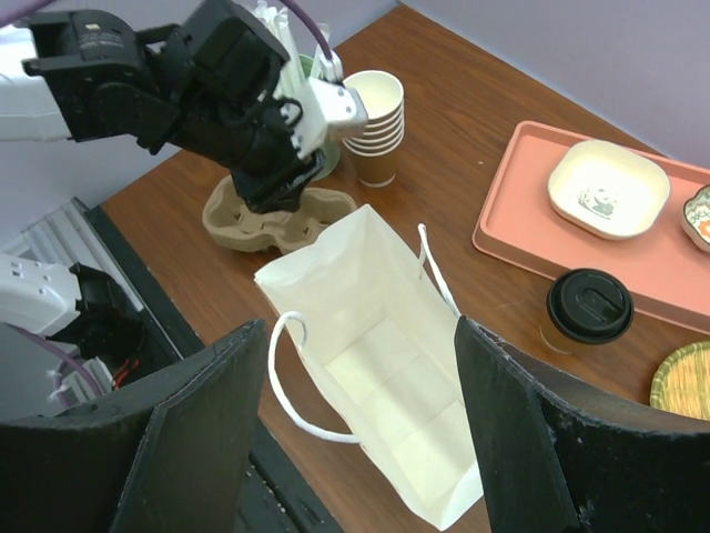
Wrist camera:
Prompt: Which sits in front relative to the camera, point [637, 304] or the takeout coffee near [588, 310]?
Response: The takeout coffee near [588, 310] sits closer.

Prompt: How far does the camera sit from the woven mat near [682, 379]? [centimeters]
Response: 50.9 centimeters from the camera.

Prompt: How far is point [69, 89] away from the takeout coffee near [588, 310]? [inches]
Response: Just about 19.6 inches.

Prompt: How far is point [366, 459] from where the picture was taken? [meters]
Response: Estimated at 0.515 meters.

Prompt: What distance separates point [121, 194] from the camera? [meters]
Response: I'd say 0.730 meters.

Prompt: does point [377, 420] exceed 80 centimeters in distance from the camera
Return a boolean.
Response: False

